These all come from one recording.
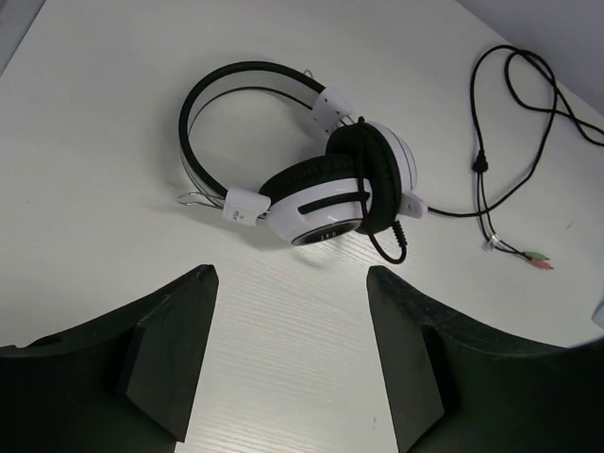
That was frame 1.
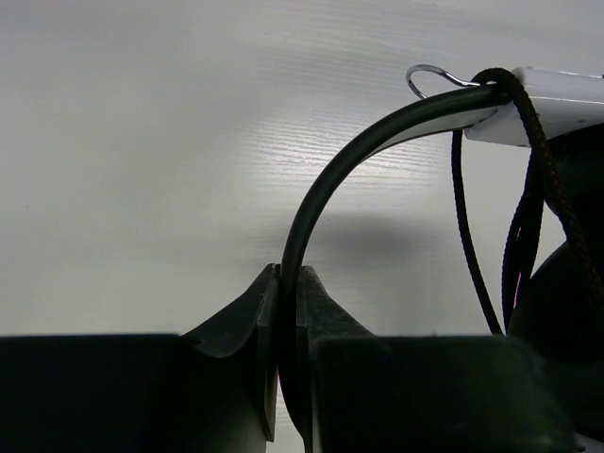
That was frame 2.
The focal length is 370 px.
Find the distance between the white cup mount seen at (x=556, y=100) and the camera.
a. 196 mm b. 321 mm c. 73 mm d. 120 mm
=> d. 120 mm
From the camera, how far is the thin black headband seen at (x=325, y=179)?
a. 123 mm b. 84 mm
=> a. 123 mm
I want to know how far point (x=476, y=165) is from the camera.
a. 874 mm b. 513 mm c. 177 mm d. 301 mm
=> d. 301 mm
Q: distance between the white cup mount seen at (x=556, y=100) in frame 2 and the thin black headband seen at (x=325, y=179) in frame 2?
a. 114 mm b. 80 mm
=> b. 80 mm
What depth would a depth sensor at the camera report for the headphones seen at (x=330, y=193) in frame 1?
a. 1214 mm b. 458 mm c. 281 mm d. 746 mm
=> c. 281 mm
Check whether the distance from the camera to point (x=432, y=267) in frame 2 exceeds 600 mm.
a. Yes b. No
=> b. No
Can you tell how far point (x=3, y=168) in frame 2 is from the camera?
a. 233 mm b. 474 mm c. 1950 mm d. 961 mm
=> a. 233 mm
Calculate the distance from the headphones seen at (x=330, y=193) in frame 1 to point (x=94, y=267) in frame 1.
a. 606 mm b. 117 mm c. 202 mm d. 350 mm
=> c. 202 mm
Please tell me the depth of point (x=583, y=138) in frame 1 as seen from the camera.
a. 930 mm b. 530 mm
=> b. 530 mm
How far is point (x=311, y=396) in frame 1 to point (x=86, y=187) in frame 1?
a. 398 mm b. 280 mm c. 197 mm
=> b. 280 mm
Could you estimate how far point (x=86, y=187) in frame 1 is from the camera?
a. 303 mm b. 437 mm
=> a. 303 mm
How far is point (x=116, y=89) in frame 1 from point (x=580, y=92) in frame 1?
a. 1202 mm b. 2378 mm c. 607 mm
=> c. 607 mm
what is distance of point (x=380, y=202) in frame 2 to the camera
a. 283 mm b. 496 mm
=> a. 283 mm
